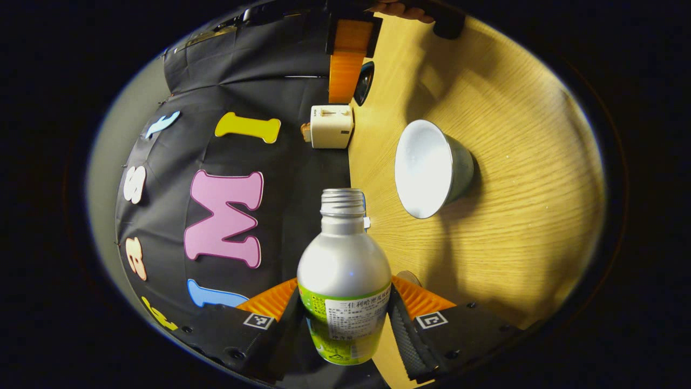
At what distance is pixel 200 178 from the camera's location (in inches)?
19.35

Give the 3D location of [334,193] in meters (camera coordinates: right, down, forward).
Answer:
(-0.007, -0.003, 0.104)

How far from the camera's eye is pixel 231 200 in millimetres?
506

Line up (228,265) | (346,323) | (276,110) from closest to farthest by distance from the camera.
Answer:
(346,323) < (228,265) < (276,110)

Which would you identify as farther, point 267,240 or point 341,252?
point 267,240

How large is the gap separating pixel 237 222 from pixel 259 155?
0.290 metres

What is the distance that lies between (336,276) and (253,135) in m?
0.687

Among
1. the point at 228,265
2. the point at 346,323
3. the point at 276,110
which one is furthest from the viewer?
the point at 276,110

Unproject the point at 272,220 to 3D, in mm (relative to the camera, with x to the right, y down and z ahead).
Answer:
(-245, 89, 533)

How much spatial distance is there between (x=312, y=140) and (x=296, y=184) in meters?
0.194

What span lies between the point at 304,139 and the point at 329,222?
611 millimetres

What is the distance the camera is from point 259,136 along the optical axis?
22.06 inches

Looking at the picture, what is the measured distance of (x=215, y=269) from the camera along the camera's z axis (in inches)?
16.01

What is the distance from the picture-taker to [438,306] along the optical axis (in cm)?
7.7

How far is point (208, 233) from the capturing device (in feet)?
1.447

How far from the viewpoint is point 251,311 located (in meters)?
0.072

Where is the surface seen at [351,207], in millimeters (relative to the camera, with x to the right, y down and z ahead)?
(3, 7, 103)

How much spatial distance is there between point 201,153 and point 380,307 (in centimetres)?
80.1

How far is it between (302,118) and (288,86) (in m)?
0.215

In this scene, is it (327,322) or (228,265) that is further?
(228,265)

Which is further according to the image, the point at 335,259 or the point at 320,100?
the point at 320,100

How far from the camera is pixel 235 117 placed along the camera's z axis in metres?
0.534

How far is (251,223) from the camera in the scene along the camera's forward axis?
0.503 metres
